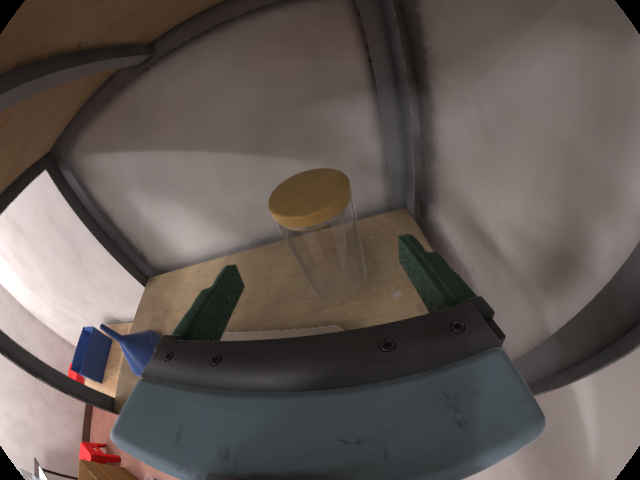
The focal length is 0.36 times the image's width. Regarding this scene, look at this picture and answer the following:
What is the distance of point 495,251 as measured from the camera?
23.9 centimetres

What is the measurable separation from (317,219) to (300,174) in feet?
0.30

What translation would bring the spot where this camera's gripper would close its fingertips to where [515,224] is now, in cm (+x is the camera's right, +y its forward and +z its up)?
(21.8, 3.6, 3.3)

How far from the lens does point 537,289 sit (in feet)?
0.53

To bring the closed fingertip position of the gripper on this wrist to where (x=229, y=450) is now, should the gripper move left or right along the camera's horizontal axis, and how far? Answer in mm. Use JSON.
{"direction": "left", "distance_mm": 17}

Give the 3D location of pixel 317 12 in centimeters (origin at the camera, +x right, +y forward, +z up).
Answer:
(-0.4, 21.4, 32.9)

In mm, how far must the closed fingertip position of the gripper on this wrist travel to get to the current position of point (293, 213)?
97

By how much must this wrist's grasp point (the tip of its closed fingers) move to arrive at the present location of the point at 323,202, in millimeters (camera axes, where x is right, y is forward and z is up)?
(6, 83, 55)

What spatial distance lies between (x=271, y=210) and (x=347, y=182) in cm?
9.1

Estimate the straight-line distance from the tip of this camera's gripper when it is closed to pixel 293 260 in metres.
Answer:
0.29

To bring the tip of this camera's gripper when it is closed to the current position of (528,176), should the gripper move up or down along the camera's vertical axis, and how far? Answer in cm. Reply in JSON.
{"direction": "up", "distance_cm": 7.7}

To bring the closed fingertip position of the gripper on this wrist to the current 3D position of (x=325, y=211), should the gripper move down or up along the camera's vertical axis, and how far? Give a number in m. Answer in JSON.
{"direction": "up", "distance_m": 0.044}

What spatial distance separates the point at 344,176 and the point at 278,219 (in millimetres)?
92

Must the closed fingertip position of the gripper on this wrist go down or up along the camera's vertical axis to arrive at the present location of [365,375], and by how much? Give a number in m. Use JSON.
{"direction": "down", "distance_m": 0.016}

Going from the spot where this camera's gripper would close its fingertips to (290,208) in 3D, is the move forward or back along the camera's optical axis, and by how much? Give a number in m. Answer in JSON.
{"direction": "forward", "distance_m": 0.091}

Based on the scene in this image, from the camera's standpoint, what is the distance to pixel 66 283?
21.54 inches

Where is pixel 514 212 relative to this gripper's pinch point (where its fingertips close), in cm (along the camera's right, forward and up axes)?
(21.4, 3.4, 4.6)

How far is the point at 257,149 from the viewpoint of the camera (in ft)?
1.19

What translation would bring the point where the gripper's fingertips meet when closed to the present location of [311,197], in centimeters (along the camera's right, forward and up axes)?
(-0.7, 9.5, 6.2)

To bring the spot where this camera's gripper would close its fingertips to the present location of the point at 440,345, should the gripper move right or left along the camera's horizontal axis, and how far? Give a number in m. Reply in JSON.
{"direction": "right", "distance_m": 0.033}
